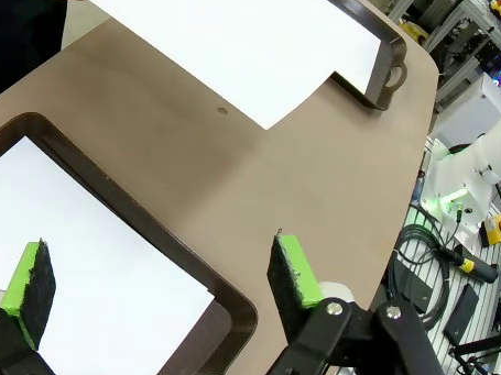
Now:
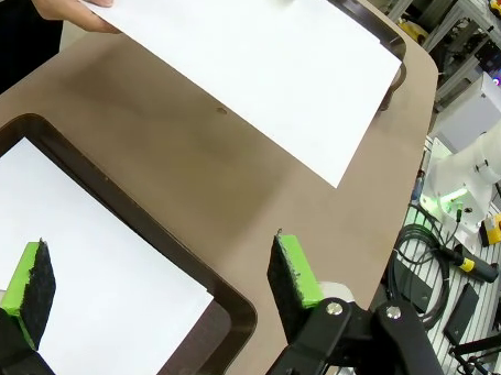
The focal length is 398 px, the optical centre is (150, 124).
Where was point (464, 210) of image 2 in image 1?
[464, 211]
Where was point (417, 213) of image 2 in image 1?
[418, 214]
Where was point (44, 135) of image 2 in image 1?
[45, 134]
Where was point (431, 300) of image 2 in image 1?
[431, 301]
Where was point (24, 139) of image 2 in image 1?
[25, 137]
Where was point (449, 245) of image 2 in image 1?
[449, 246]
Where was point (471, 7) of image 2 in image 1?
[472, 7]
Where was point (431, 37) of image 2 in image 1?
[431, 38]
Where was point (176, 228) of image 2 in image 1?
[177, 227]
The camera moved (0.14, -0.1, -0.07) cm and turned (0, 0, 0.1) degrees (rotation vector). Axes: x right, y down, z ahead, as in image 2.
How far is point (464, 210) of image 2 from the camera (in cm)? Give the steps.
Same point in image 1: (464, 211)
Lens distortion: too large to triangulate
Depth ~ 71.6 cm
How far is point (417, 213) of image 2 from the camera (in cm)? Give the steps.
Same point in image 1: (418, 214)
Lens distortion: too large to triangulate
Depth ~ 75.6 cm
